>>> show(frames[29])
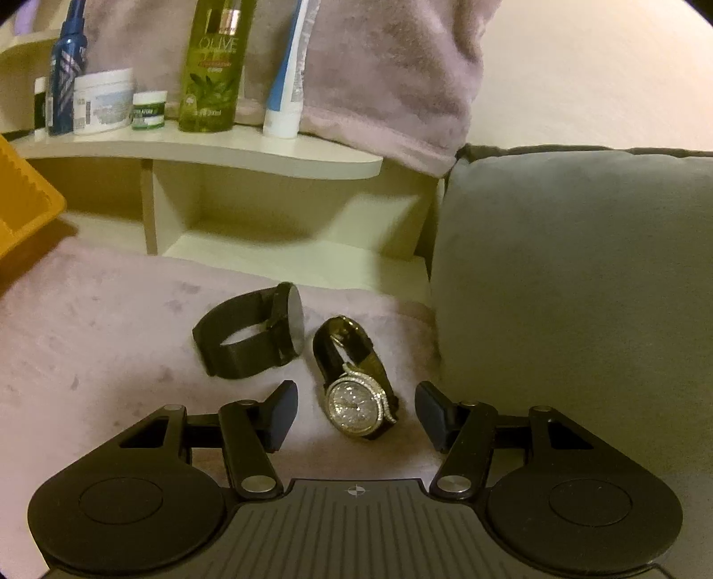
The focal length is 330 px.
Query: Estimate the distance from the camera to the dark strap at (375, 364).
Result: The camera is 0.166 m from the dark strap at (375, 364).
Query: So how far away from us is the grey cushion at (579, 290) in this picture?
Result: The depth is 0.111 m.
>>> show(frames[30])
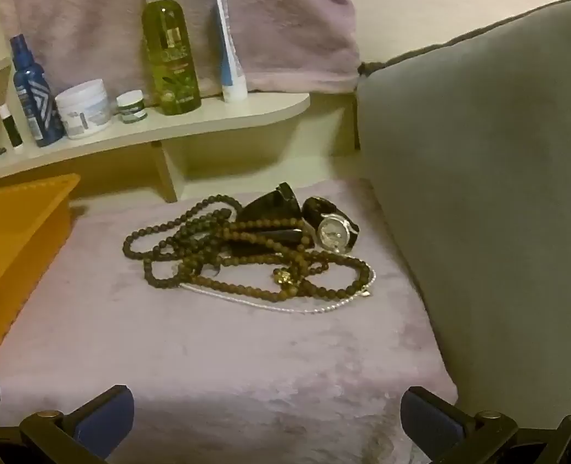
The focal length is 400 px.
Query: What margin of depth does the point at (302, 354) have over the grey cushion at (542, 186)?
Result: Looks like 0.076 m.
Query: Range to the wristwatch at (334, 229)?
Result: Roughly 0.372 m.
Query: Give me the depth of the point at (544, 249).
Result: About 0.213 m.
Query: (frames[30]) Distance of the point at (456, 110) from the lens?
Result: I'd estimate 0.276 m.
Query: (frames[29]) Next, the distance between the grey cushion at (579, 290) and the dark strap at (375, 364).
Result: Approximately 0.103 m.
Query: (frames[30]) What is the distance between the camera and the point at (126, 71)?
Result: I'd estimate 0.455 m.
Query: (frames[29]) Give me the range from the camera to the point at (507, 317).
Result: Approximately 0.147 m.
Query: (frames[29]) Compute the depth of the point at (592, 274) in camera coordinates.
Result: Looks like 0.107 m.
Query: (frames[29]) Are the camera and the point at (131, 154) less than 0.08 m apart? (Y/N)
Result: N
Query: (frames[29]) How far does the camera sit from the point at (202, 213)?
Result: Looks like 0.306 m.
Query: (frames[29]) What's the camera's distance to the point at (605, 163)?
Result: Estimated at 0.120 m.
